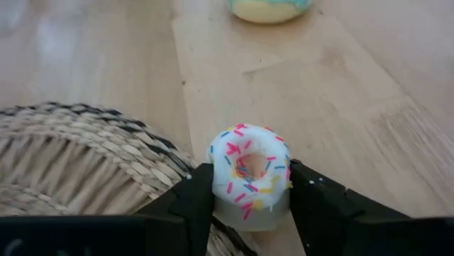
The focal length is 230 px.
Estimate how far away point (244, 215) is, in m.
0.088
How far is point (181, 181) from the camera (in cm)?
8.1
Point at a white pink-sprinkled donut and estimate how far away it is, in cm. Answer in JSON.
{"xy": [248, 156], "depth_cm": 10.3}
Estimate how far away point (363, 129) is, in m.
0.135
